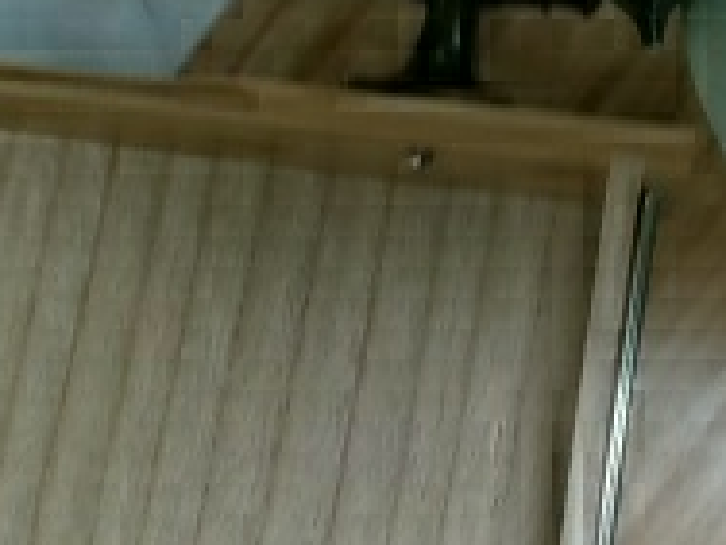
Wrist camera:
the point at (179, 199) to the point at (25, 284) straight line (cm)	6
camera-to-point at (249, 535) distance (cm)	40
lens-to-point at (179, 199) distance (cm)	41
range to the point at (585, 488) (cm)	30
depth to the point at (245, 36) (cm)	44
